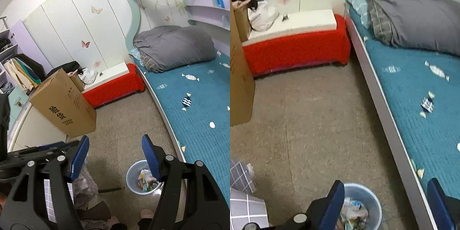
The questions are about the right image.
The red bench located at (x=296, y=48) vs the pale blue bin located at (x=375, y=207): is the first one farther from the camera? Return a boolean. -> true
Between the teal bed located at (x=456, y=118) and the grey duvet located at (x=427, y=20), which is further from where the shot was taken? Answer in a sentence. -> Measured from the camera, the farther of the grey duvet located at (x=427, y=20) and the teal bed located at (x=456, y=118) is the grey duvet.
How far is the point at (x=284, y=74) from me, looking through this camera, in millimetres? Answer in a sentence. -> The z-distance from the camera to the point at (x=284, y=74) is 1369 mm.
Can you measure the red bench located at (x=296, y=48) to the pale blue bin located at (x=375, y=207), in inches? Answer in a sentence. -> Between the red bench located at (x=296, y=48) and the pale blue bin located at (x=375, y=207), the distance is 43.2 in.
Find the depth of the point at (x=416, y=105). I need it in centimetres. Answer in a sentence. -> From the lens, the point at (x=416, y=105) is about 72.9 cm away.
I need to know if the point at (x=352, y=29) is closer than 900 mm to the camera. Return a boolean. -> false
